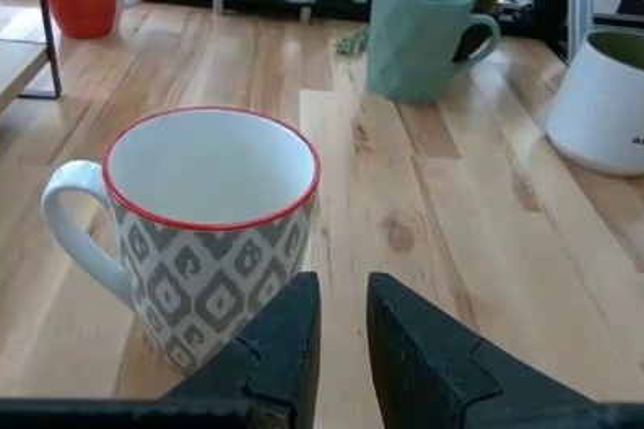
Is the white diamond-patterned mug near (210, 231) within 2 centimeters of the gripper's line of approach? Return a boolean.
False
Tell me which way, left or right, the TCP should go for the olive-lined mug near (631, 101).
Going by the photo, right.
How far must you still advance to be level with the white diamond-patterned mug near (210, 231) in centimeters?
Around 6.5 centimeters to go.
Question for the scene: gripper goes 16 centimeters ahead in its facing direction — is the olive-lined mug near (631, 101) still beyond it? Return a boolean.
True
